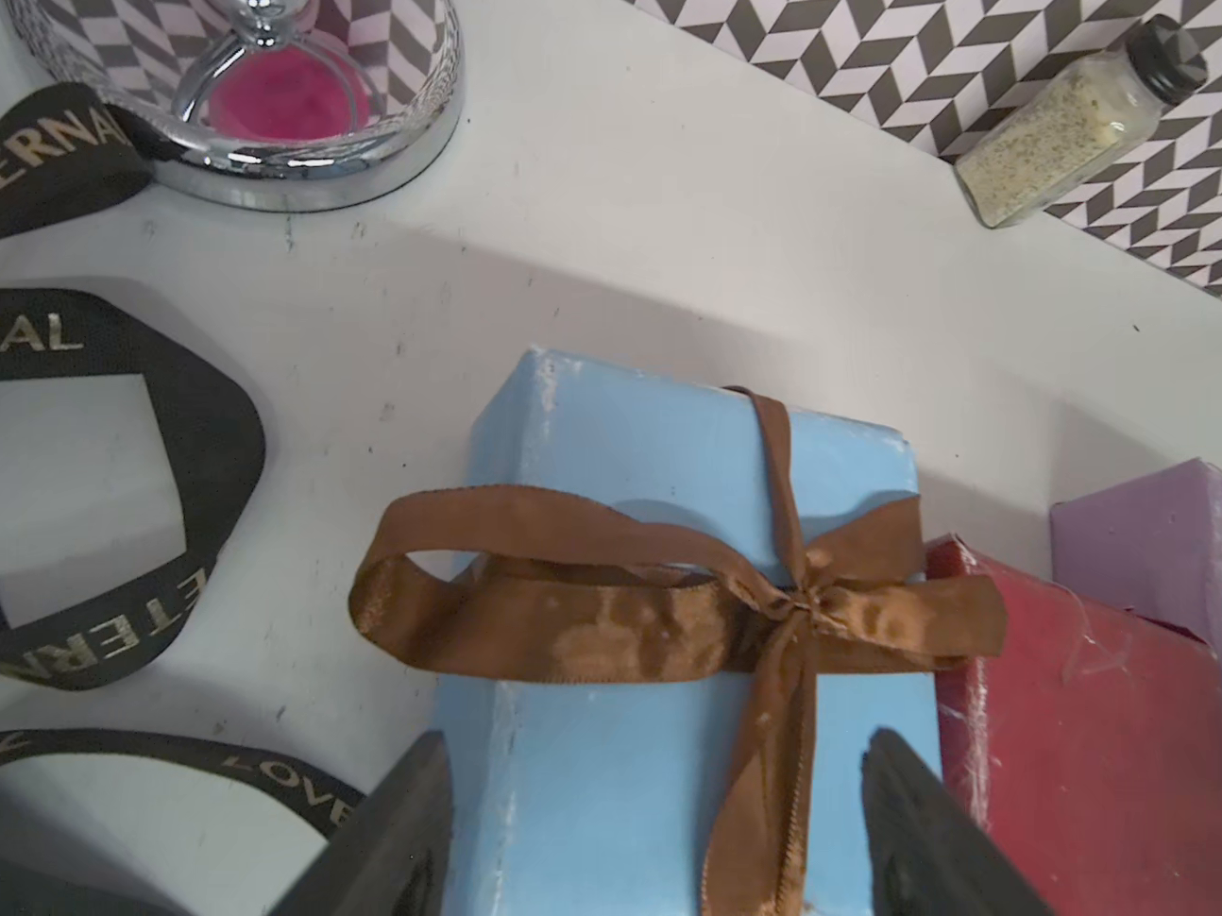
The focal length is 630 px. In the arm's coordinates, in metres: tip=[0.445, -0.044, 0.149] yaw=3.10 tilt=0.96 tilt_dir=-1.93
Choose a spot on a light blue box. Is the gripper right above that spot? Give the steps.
Light blue box: at (586, 768)
Going straight down, the gripper lands at: (506, 714)
Error right in the image ≈ 0.018 m
Error up in the image ≈ -0.010 m
Image right, in the arm's axes = (cos(yaw), sin(yaw)) = (cos(3.10), sin(3.10)) = (-0.999, 0.042)
Image up, in the arm's axes = (-sin(yaw), cos(yaw)) = (-0.042, -0.999)
Move = error right · image right + error up · image up = 0.018 · (-0.999, 0.042) + (-0.010) · (-0.042, -0.999) = (-0.018, 0.011) m
Target = tip + move = (0.445, -0.044) + (-0.018, 0.011) = (0.427, -0.033) m
Distance to move = √((-0.018)² + 0.011²) = 0.021 m
Lined up (within 0.02 m)? 0.021 ≥ 0.02, so no
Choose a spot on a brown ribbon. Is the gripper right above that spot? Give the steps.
Brown ribbon: at (593, 595)
Going straight down, the gripper lands at: (506, 714)
Error right in the image ≈ 0.016 m
Error up in the image ≈ 0.024 m
Image right, in the arm's axes = (cos(yaw), sin(yaw)) = (cos(3.10), sin(3.10)) = (-0.999, 0.042)
Image up, in the arm's axes = (-sin(yaw), cos(yaw)) = (-0.042, -0.999)
Move = error right · image right + error up · image up = 0.016 · (-0.999, 0.042) + 0.024 · (-0.042, -0.999) = (-0.017, -0.023) m
Target = tip + move = (0.445, -0.044) + (-0.017, -0.023) = (0.428, -0.067) m
Distance to move = √((-0.017)² + (-0.023)²) = 0.029 m
Lined up (within 0.02 m)? 0.029 ≥ 0.02, so no
